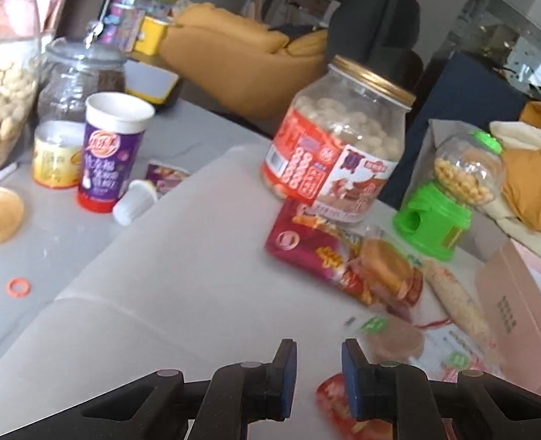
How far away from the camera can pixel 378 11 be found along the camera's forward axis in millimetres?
1188

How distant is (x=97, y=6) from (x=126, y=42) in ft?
2.197

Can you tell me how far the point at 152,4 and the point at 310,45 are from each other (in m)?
2.220

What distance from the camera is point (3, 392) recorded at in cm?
11.8

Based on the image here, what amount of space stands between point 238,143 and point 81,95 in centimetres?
40.0

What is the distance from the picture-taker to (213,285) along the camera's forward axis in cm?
22.4

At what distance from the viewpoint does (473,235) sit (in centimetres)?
91.1

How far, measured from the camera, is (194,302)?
0.677ft

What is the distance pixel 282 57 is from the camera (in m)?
1.388

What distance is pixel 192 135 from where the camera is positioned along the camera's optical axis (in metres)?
0.719

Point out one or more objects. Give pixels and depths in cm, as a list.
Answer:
- gold-lidded jar (341,139): 31.4 cm
- green candy dispenser (447,195): 38.0 cm
- long pale stick pack (455,296): 29.3 cm
- small red packet (338,415): 17.1 cm
- pink box (518,311): 27.9 cm
- bun (389,268): 27.0 cm

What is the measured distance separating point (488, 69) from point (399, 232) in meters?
1.403

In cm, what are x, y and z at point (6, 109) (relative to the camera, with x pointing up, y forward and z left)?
(13.8, 36.0, 32.0)

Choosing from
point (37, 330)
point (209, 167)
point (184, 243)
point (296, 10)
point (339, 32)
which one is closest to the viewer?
point (37, 330)

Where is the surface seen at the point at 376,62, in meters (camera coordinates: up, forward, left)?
(0.599, 1.302, -0.380)

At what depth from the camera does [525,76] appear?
1.457 m

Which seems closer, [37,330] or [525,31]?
[37,330]

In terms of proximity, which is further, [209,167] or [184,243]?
[209,167]
